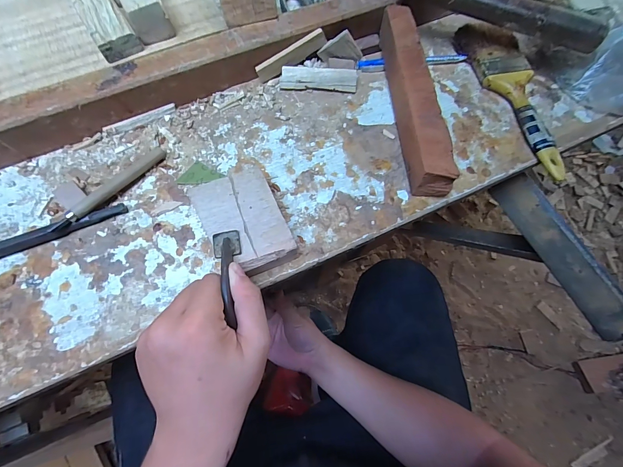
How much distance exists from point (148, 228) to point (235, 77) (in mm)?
196

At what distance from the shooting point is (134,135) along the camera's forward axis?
0.338m

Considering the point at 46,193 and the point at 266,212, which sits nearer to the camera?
the point at 266,212

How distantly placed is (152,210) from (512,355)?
1152mm

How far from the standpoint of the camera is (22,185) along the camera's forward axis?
31.0cm

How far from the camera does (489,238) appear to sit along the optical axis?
57.8 centimetres

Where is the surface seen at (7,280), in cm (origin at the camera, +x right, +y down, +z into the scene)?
(-27.9, 4.3, 27.5)

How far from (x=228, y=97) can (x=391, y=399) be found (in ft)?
1.378

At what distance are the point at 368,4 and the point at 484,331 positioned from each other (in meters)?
1.026

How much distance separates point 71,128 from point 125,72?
80mm

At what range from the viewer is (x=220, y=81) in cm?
35.3

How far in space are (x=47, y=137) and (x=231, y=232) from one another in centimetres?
23.0

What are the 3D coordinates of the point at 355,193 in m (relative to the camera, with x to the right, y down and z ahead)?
(0.045, -0.041, 0.325)

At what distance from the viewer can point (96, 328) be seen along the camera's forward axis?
10.43 inches

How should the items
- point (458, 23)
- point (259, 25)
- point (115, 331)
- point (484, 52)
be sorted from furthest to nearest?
1. point (458, 23)
2. point (484, 52)
3. point (259, 25)
4. point (115, 331)

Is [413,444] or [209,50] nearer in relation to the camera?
[209,50]

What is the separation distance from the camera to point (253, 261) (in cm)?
26.2

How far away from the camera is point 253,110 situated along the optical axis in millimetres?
356

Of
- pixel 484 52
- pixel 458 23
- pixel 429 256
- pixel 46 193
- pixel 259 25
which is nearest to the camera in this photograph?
pixel 46 193

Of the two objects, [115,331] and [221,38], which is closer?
[115,331]

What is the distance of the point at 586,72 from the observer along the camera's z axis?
0.373 meters

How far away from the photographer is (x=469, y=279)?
1.103 meters

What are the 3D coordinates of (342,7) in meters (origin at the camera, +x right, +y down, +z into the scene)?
(0.035, -0.256, 0.356)
